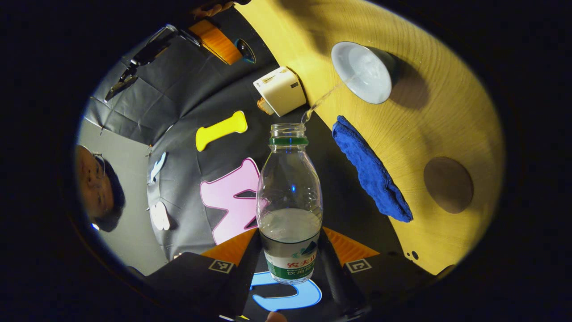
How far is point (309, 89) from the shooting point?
43.3 cm

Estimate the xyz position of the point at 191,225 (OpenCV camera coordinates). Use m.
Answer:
(-0.435, 0.311, 0.481)

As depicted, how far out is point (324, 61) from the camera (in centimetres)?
20.6

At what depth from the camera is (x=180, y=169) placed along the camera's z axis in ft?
1.970

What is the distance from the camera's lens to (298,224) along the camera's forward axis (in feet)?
0.312

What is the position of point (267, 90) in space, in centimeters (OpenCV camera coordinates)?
(-7.9, -29.1, 44.4)

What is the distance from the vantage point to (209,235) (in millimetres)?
448

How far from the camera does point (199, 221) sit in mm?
480

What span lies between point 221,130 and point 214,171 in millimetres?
232

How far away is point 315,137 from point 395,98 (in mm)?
410

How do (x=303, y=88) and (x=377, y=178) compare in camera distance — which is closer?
(x=377, y=178)

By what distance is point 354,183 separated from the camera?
1.433 feet

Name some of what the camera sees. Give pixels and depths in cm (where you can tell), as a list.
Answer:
- water bottle (289, 203)
- table (429, 112)
- coaster (448, 184)
- teacup (363, 71): 8.9 cm
- towel (371, 170): 32.5 cm

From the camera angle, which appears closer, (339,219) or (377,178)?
(377,178)

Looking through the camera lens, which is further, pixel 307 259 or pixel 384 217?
pixel 384 217

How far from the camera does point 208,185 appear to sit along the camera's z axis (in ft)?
1.723

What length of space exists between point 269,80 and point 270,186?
1.621ft

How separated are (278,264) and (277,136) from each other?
12.7 cm
